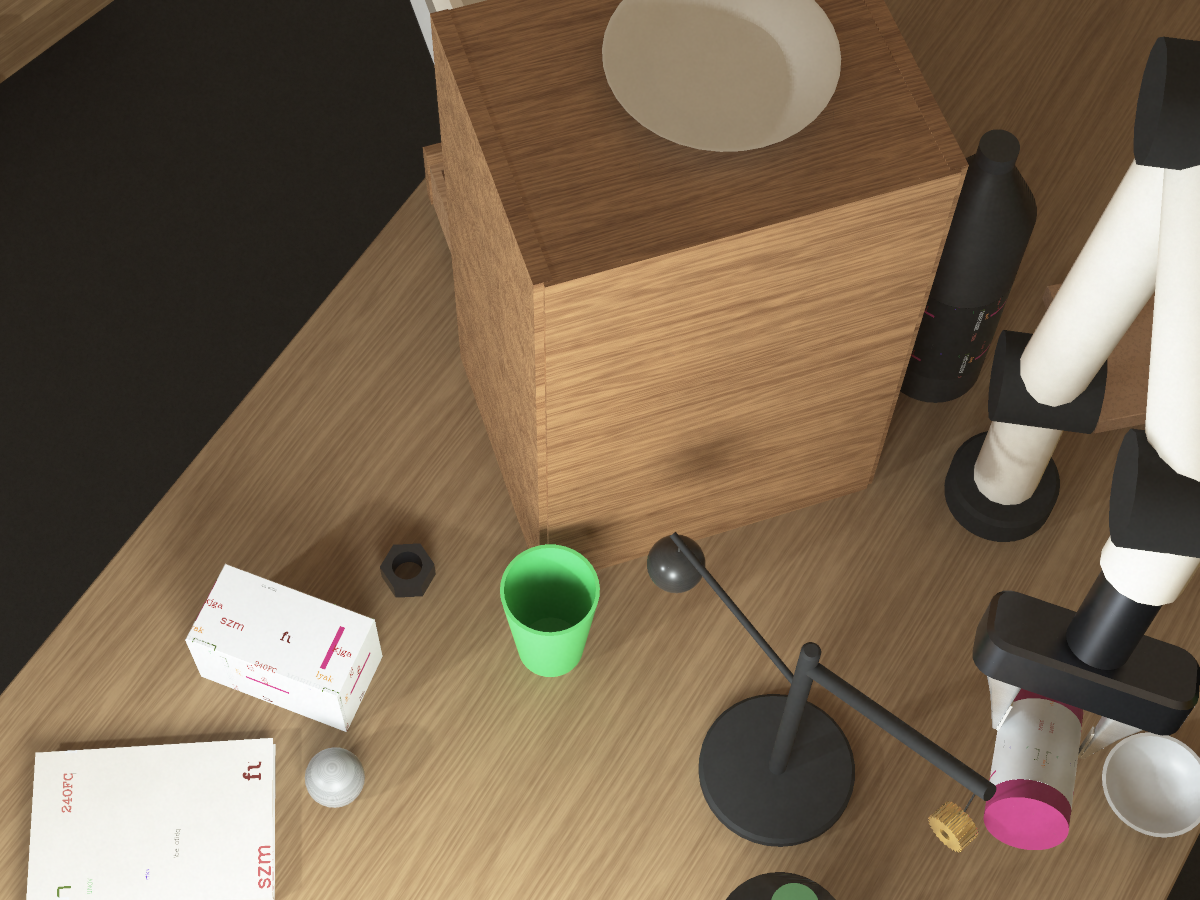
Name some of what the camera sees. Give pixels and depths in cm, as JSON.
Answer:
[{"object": "nut", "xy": [404, 556], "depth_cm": 163.7}, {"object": "bottle", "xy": [1034, 772], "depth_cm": 129.8}]

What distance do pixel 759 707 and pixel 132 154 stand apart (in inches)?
54.74

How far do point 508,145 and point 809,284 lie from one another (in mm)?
225

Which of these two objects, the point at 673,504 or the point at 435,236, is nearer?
the point at 673,504

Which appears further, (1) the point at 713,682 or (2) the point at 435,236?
(2) the point at 435,236

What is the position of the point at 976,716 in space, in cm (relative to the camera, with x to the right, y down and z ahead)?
(30.1, 21.3, 159.3)

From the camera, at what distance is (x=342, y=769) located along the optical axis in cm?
151.8

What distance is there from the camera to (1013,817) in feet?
4.267

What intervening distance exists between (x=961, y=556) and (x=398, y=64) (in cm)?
131.5

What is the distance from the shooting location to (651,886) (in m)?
1.525

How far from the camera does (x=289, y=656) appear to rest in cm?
152.4

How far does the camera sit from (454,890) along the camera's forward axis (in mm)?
1521

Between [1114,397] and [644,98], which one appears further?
[1114,397]

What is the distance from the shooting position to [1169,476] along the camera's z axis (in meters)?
1.136

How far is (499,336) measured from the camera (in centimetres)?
145.6

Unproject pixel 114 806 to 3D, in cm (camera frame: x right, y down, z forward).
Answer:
(-37.3, 27.4, 153.1)

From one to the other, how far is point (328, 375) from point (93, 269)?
901mm

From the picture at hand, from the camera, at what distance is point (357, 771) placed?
1526mm
